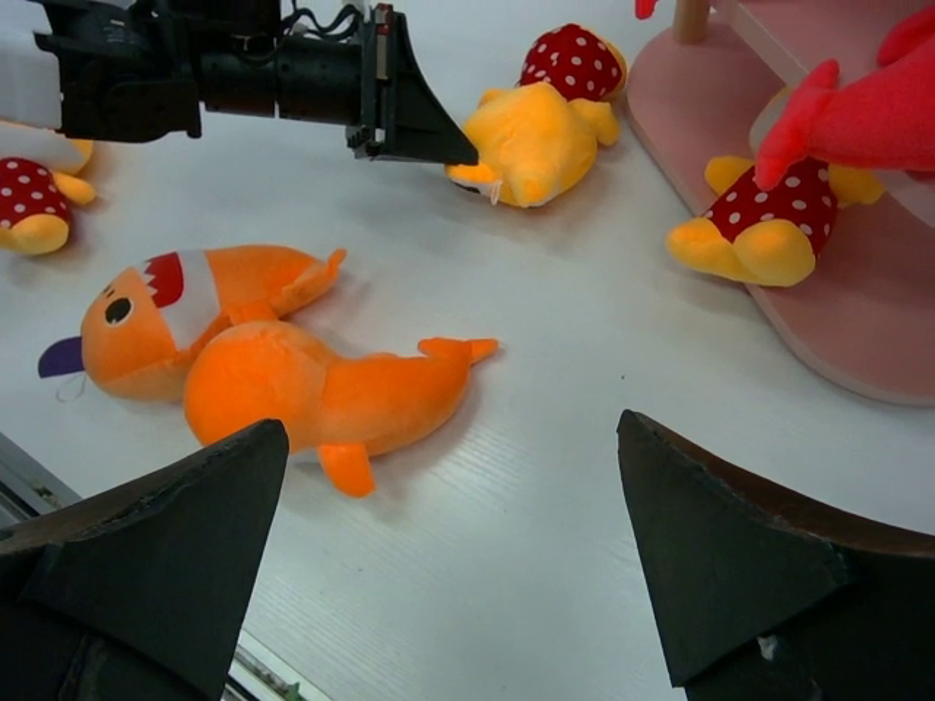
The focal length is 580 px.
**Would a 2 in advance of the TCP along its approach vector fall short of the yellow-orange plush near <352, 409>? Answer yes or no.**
Yes.

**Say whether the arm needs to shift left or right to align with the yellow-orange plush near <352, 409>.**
Left.

